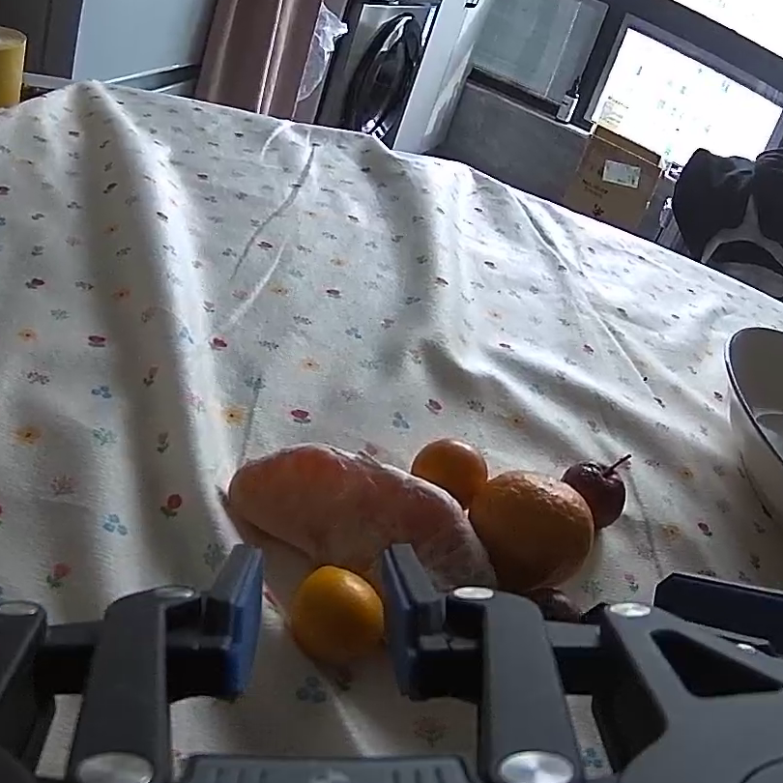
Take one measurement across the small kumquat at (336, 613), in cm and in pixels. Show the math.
Real size ≈ 2.5 cm
Opposite edges: (336, 566), (336, 664)
Size in pixels = 664 − 566 = 98 px
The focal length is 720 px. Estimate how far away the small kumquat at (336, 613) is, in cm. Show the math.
Distance = focal length × real size ÷ size in pixels = 720 × 2.5 ÷ 98 = 18.4 cm
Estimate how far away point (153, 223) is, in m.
0.305
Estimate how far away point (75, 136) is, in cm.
37.9
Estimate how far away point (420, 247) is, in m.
0.370
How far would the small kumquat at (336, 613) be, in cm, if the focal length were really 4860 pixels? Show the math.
Distance = focal length × real size ÷ size in pixels = 4860 × 2.5 ÷ 98 = 124.0 cm
